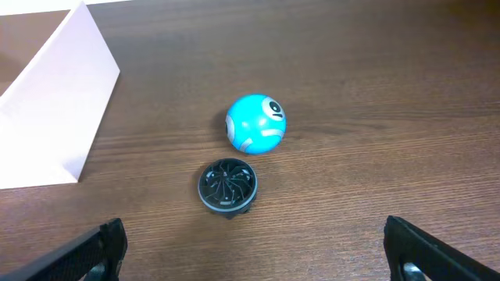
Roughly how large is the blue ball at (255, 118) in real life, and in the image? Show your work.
Actual span ≈ 5.7 cm
Opposite edges: (255, 94), (255, 153)
Span in the image = 153 - 94 = 59 px
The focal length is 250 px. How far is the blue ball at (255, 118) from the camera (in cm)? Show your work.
Depth = focal length × actual span / span in the image = 250 × 5.7 / 59 = 24.2 cm
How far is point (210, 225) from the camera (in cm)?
22.7
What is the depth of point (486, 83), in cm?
32.6
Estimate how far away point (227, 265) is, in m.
0.205
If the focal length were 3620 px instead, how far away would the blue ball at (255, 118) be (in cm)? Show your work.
Depth = focal length × actual span / span in the image = 3620 × 5.7 / 59 = 349.7 cm
